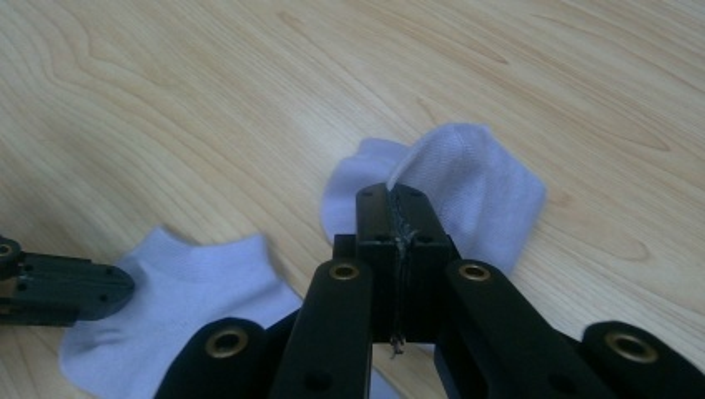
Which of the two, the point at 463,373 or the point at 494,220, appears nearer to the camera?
the point at 463,373

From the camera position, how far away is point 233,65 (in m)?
0.229

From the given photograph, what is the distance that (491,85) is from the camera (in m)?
0.215

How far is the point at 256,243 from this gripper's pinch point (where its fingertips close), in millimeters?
81

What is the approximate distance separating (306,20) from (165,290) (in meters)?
0.188

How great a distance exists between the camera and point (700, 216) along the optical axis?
0.179 meters

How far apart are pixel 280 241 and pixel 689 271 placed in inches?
7.69

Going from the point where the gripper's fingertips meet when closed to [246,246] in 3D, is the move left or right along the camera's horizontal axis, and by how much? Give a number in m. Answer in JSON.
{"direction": "left", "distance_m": 0.059}

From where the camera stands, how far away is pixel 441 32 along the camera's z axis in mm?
234

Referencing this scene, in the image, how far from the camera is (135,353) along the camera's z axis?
0.158 metres

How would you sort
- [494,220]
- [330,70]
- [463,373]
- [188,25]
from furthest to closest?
[188,25] → [330,70] → [494,220] → [463,373]

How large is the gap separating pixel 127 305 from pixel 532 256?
7.66 inches

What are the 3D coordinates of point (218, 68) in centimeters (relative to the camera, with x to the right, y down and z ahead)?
(-8.5, -8.3, 22.9)

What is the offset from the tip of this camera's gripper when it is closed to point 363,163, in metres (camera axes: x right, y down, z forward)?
(-0.003, -0.023, 0.060)

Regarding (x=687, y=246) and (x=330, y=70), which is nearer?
(x=687, y=246)

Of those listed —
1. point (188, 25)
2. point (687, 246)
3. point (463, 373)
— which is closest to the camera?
point (463, 373)

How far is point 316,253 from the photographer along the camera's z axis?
17.9 centimetres

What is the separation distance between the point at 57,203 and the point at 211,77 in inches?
4.40

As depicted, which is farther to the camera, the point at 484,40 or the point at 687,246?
the point at 484,40

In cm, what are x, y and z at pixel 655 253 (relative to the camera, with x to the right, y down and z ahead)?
(14.6, 2.6, 17.2)

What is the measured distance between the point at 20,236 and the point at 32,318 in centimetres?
7.4

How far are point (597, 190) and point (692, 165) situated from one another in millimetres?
54

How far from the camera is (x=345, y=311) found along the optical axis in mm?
60

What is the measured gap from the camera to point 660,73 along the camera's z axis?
0.214 m

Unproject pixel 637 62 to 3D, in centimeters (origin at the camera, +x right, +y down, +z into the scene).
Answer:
(17.4, -8.3, 21.8)

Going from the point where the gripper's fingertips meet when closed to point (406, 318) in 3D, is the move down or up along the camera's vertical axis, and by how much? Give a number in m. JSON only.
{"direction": "down", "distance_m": 0.019}

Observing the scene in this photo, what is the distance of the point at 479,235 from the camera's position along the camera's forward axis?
15.2 centimetres
